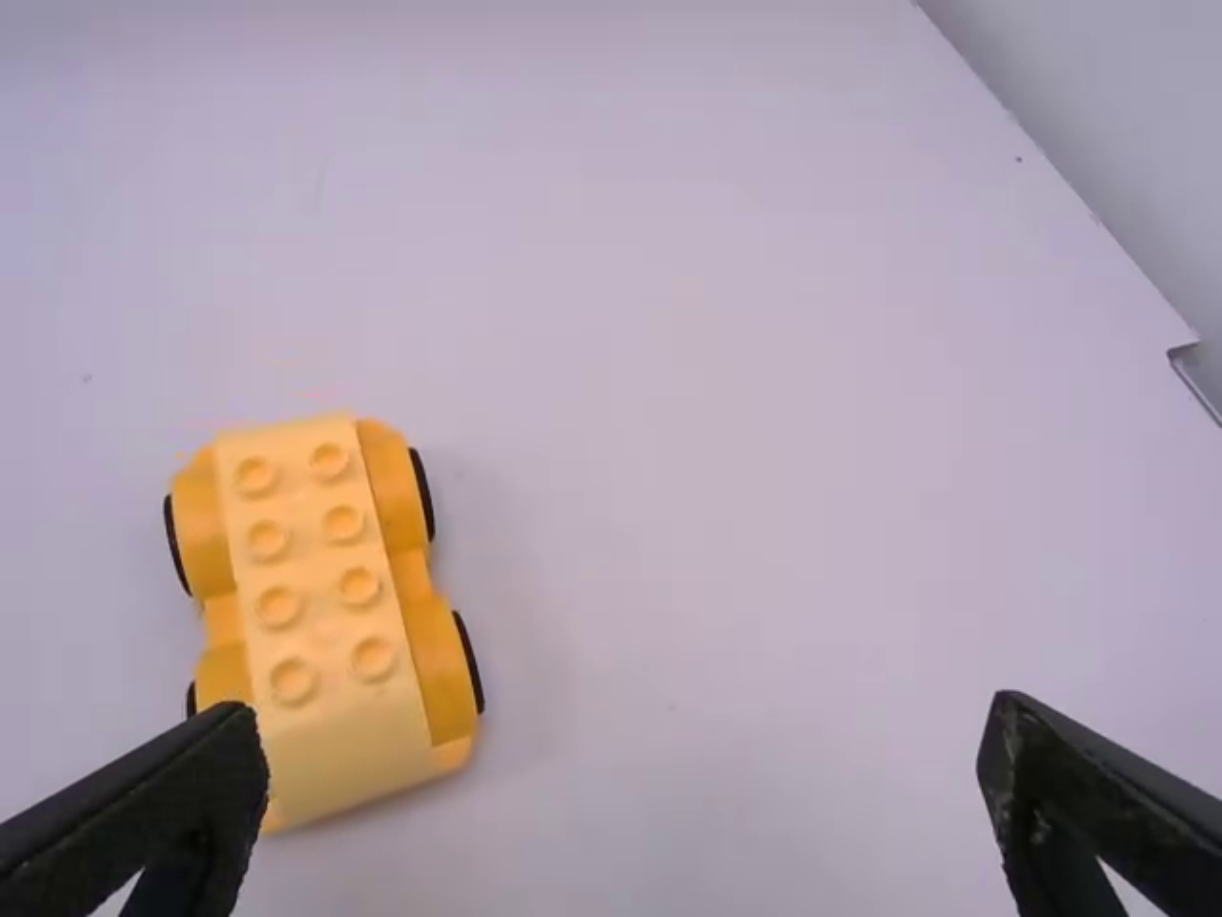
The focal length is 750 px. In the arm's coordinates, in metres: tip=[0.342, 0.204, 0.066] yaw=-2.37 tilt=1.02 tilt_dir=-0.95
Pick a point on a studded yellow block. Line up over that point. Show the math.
Studded yellow block: at (298, 520)
Spot straight below the gripper: (521, 829)
Offset right in the image ≈ -0.058 m
Offset up in the image ≈ 0.056 m
Image right, in the arm's axes = (cos(yaw), sin(yaw)) = (cos(-2.37), sin(-2.37)) = (-0.717, -0.697)
Image up, in the arm's axes = (-sin(yaw), cos(yaw)) = (0.697, -0.717)
Move = offset right × image right + offset up × image up = -0.058 × (-0.717, -0.697) + 0.056 × (0.697, -0.717) = (0.081, 0.000) m
Target = tip + move = (0.342, 0.204) + (0.081, 0.000) = (0.423, 0.204) m
Distance to move = √(0.081² + 0.000²) = 0.081 m
Lined up before the move (within 0.02 m)? 0.081 ≥ 0.02, so no
